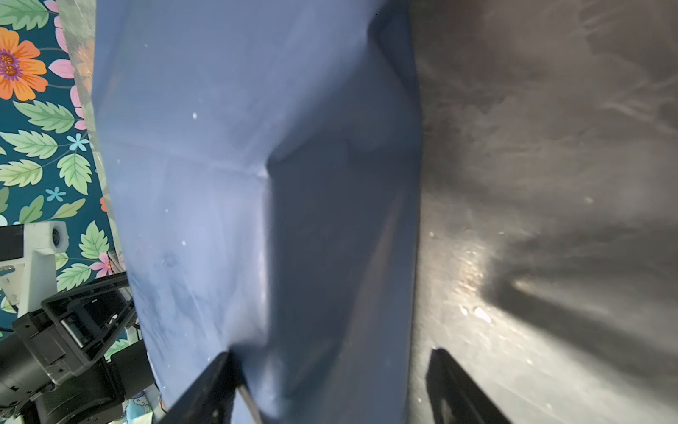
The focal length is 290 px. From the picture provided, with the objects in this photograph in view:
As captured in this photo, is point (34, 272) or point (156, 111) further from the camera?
point (34, 272)

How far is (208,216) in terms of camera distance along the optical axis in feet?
0.240

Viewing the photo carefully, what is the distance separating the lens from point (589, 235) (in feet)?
0.283

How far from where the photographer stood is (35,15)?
1.526ft

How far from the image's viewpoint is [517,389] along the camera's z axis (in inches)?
4.43

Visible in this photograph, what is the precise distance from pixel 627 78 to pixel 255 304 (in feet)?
0.356

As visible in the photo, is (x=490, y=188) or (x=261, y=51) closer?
(x=261, y=51)

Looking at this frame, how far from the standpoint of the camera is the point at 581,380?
0.321ft

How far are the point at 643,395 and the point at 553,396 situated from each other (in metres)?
0.024

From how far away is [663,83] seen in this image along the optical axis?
0.069 meters

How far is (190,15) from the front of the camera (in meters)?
0.065

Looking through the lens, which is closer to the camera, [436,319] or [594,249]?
[594,249]

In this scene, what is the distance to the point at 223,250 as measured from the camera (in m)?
0.074

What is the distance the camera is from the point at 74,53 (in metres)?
0.424

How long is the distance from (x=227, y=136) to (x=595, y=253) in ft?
0.351

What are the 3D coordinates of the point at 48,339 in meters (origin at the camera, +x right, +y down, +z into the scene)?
(-0.250, 0.103, 0.242)

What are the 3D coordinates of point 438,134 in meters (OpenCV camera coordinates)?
(0.037, -0.027, 0.106)

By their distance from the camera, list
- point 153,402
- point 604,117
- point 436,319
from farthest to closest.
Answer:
point 153,402 → point 436,319 → point 604,117

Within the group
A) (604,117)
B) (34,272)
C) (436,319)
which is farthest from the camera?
(34,272)

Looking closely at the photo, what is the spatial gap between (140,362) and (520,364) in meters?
0.473

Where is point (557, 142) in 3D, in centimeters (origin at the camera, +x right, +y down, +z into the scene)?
(6.5, -2.0, 8.5)

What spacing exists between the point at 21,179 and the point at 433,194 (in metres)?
0.732

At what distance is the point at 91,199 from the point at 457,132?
2.432 feet
